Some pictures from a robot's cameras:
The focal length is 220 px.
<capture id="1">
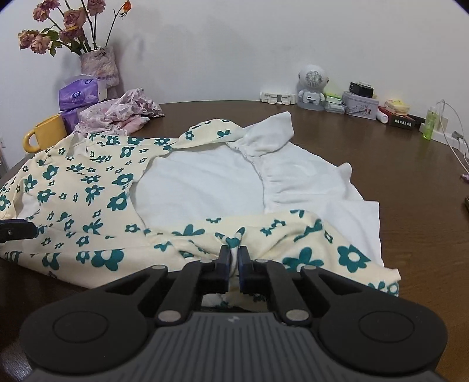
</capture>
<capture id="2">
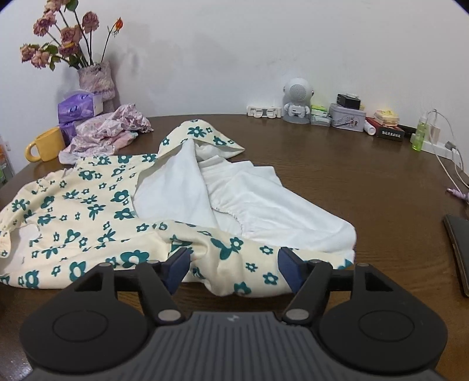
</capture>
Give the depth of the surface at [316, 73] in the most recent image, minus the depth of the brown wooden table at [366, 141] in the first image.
169 millimetres
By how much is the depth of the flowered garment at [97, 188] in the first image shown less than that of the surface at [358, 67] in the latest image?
269 millimetres
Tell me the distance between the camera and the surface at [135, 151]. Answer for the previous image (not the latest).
314 millimetres
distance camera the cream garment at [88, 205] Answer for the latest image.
267 millimetres
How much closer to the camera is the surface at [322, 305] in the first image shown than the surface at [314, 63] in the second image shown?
468 millimetres
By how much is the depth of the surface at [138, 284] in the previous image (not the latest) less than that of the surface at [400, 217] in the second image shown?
169 millimetres
